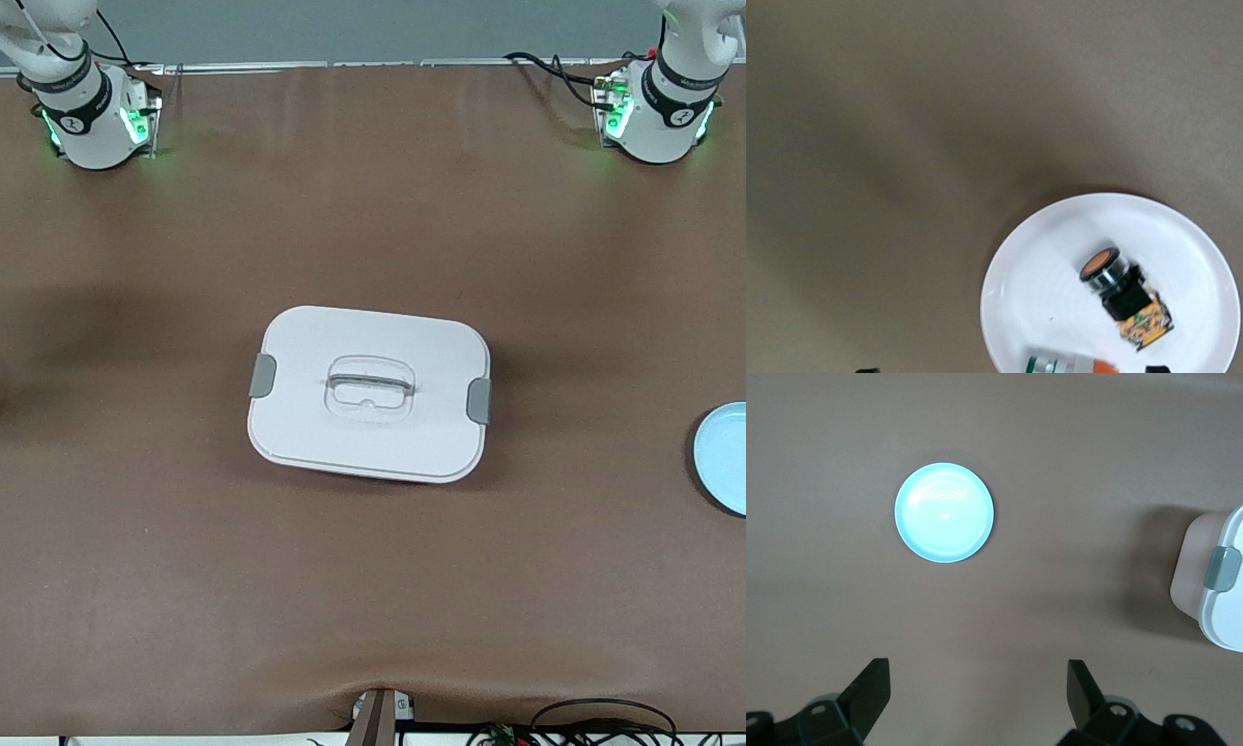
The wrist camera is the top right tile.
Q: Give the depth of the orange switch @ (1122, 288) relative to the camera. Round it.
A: That's 29 centimeters.
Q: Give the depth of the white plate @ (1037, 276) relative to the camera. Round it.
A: That's 33 centimeters.
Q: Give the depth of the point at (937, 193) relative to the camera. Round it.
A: That's 35 centimeters.
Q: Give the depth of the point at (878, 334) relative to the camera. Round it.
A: That's 38 centimeters.
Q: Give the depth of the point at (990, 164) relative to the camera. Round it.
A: That's 33 centimeters.
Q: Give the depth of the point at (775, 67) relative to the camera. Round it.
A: That's 36 centimeters.
